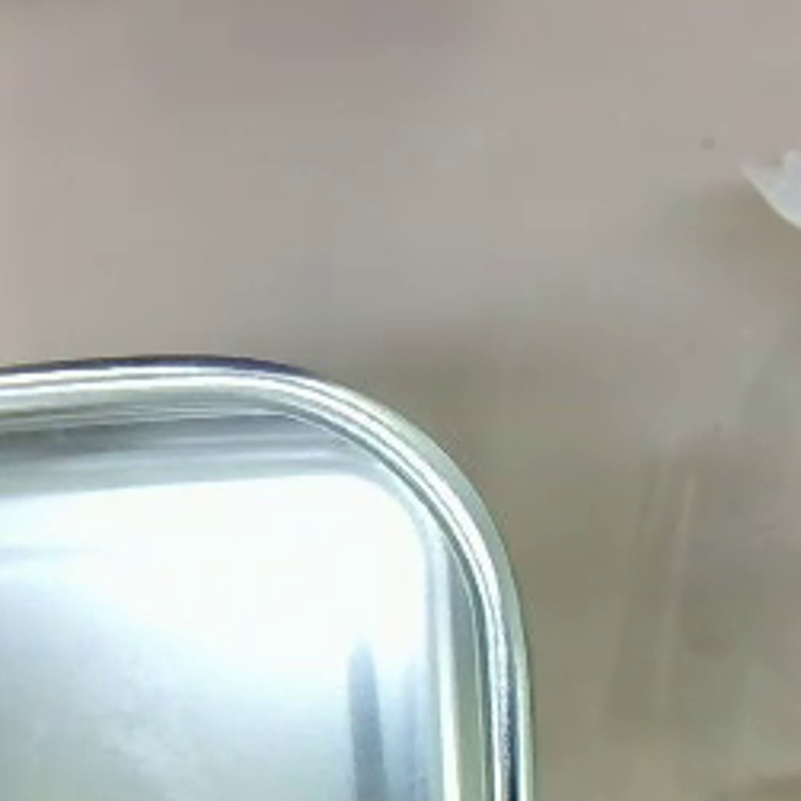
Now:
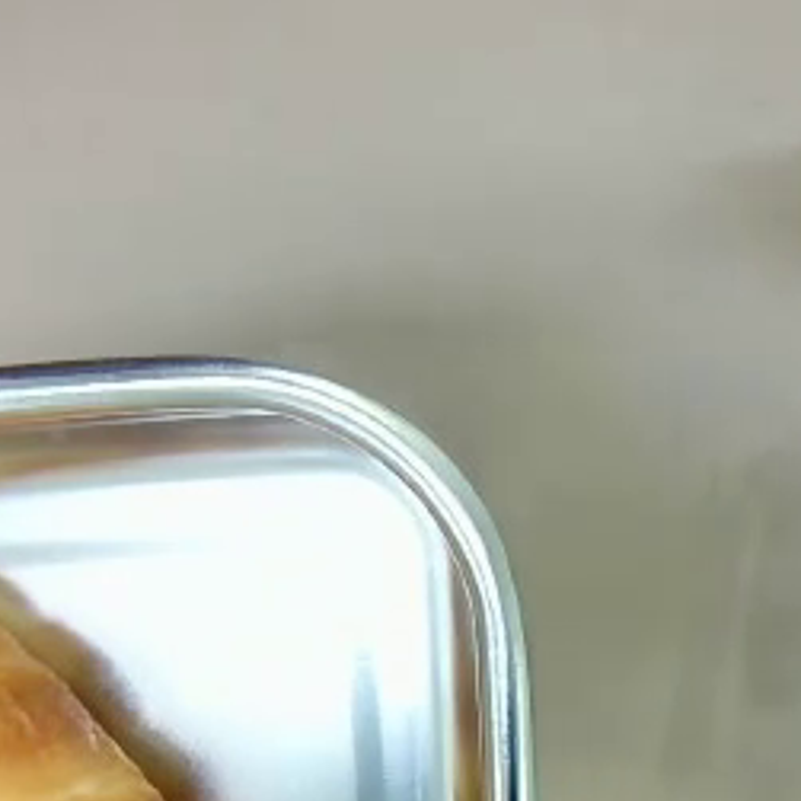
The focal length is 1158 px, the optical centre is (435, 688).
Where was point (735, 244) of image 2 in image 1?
[677, 262]
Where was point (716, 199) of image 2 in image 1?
[661, 224]
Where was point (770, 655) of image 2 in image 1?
[703, 613]
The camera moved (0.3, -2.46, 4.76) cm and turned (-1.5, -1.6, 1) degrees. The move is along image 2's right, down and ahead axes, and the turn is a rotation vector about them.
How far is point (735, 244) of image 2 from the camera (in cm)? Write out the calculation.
In image 1: (677, 262)
Lens distortion: too large to triangulate
Estimated depth ≈ 26.4 cm
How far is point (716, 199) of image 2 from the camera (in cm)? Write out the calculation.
In image 1: (661, 224)
Lens distortion: too large to triangulate
Estimated depth ≈ 26.1 cm
